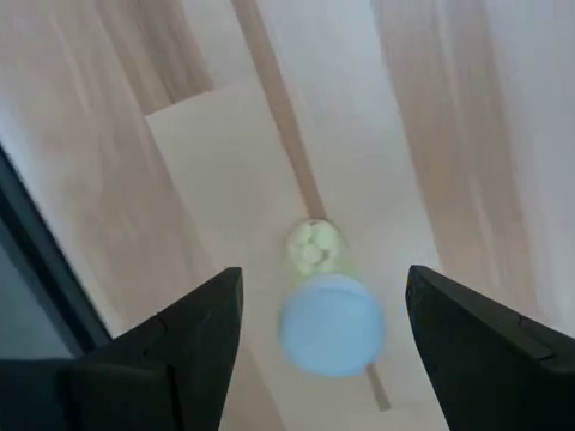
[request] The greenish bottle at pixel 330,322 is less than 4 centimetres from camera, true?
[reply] Nope.
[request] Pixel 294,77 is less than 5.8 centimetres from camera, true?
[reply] Nope.
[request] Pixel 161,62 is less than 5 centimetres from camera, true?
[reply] Nope.
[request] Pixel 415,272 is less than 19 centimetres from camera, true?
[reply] Yep.
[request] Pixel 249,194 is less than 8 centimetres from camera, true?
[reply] Nope.
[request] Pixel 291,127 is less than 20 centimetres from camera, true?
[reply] Yep.
